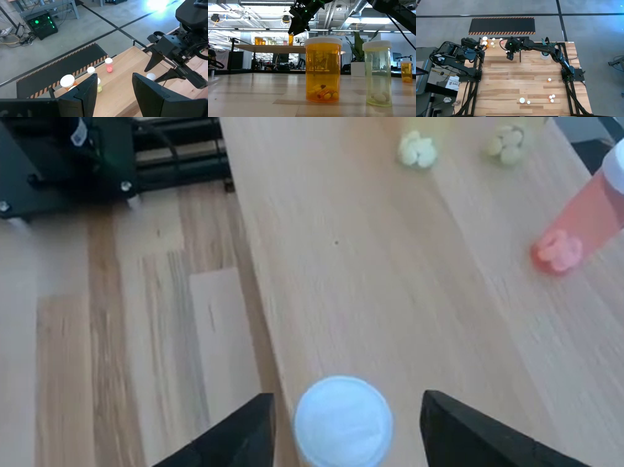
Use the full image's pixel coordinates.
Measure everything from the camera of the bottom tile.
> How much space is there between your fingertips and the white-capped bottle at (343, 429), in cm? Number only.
0.7
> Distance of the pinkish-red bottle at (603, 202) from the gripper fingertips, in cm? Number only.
13.5
